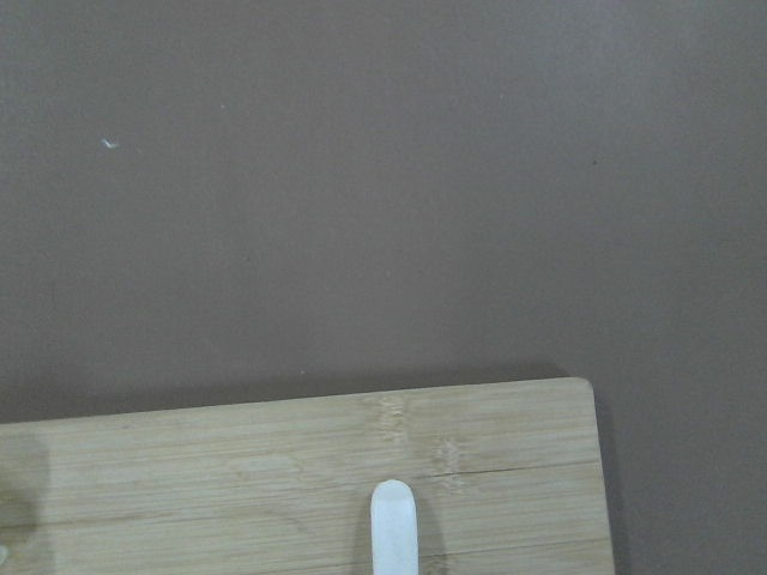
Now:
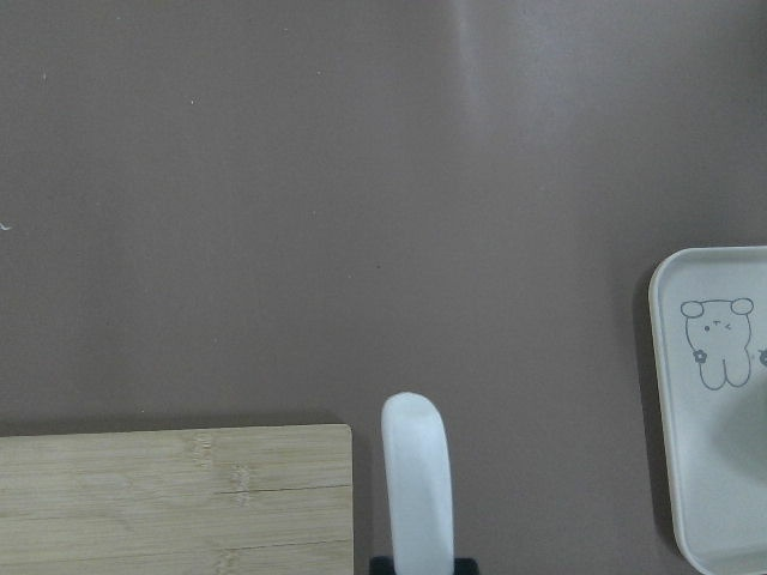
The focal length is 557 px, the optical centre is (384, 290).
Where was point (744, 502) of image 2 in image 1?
out of view
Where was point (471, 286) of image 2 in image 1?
[725, 180]
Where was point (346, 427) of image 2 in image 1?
[584, 380]
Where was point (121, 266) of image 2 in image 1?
[258, 183]
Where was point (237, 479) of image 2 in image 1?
[443, 458]
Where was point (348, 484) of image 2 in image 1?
[595, 460]
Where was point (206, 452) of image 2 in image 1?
[397, 421]
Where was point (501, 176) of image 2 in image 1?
[748, 28]
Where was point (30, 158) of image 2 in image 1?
[134, 54]
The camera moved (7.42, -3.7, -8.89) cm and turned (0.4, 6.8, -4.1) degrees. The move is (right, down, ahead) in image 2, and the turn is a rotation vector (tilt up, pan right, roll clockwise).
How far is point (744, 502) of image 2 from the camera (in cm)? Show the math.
Same point in image 1: out of view, so can't triangulate
Estimated depth: about 38.2 cm
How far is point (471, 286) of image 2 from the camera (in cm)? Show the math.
Same point in image 1: (725, 180)
Lens distortion: small
With the camera's turn undone = (725, 180) rotated by (-0.4, -6.8, 4.1) degrees = (646, 212)
Parallax in x = 646 - 471 = 175 px
Pixels from centre = 646 - 384 = 262 px
Depth = (focal length * move right - pixels from centre * move ahead) / parallax = (557 * 7.42 - 262 * (-8.89)) / 175 = (4132.94 - (-2329.18)) / 175 = 6462.12 / 175 = 36.9 cm
